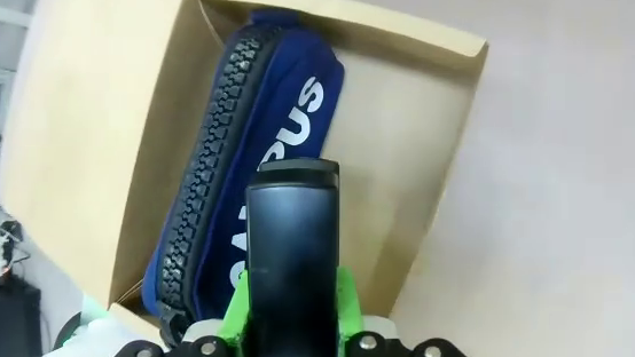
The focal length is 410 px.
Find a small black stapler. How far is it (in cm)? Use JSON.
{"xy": [294, 240], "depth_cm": 11.9}
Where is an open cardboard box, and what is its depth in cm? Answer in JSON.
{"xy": [366, 17], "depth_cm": 19.4}
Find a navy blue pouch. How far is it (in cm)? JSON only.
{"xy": [264, 127], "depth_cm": 23.4}
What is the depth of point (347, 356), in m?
0.103
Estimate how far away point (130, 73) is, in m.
0.263
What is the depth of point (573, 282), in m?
0.237
